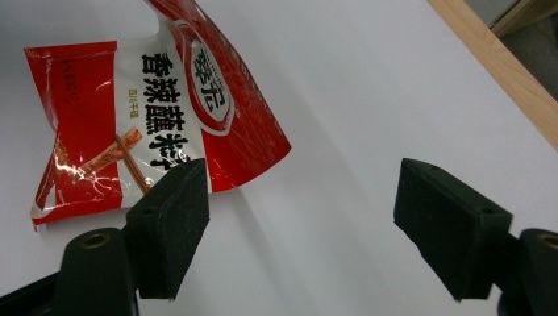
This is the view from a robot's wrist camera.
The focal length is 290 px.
more distant: the surface at (475, 262) or the surface at (307, 294)	The surface at (307, 294).
depth to the packet at (163, 112)	212 millimetres.
nearer item, the surface at (319, 21) vs the surface at (448, 295)	The surface at (448, 295).
the surface at (49, 136) depth estimate	215 millimetres.
distant one of the surface at (512, 84), the surface at (244, 192)	The surface at (512, 84).
the surface at (448, 295) → the packet at (163, 112) length	255 millimetres.
